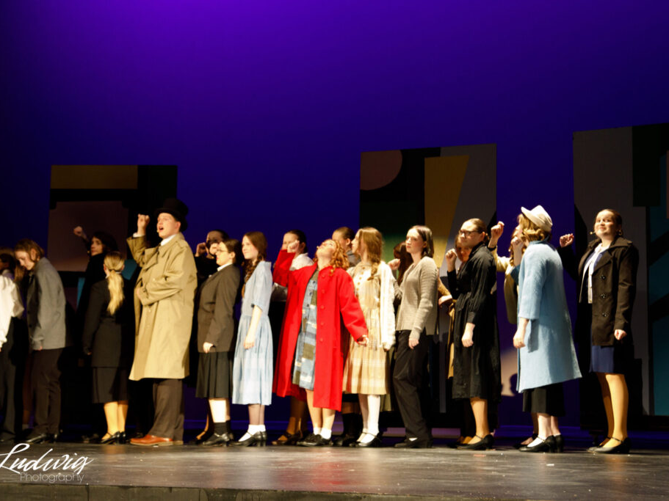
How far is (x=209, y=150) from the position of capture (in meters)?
7.98

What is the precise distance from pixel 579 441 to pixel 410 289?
76.1 inches

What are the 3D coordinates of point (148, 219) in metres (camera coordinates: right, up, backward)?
(-1.56, 0.26, -6.71)

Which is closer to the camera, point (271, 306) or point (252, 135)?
point (271, 306)

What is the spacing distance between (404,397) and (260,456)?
1.18 m

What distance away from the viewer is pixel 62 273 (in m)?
7.60

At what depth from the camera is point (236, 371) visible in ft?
18.5

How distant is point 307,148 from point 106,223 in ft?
6.69

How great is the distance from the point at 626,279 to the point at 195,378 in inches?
126

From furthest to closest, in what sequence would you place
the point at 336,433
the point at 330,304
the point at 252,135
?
1. the point at 252,135
2. the point at 336,433
3. the point at 330,304

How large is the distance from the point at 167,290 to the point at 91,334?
0.66 meters

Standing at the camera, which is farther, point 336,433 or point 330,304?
point 336,433

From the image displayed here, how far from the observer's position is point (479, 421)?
208 inches

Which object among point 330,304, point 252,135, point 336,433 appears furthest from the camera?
point 252,135

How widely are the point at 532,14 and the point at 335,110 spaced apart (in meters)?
1.99

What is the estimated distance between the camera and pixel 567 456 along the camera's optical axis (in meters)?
4.71

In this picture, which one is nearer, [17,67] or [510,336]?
[510,336]

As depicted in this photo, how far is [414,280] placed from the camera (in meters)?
5.51

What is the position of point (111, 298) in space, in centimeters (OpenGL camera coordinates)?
(-160, -35, -575)

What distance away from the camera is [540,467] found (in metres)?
4.02

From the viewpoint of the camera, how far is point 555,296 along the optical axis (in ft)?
16.9

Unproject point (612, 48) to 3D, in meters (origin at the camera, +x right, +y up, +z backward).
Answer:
(2.35, 1.70, -6.81)

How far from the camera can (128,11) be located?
8.19 meters
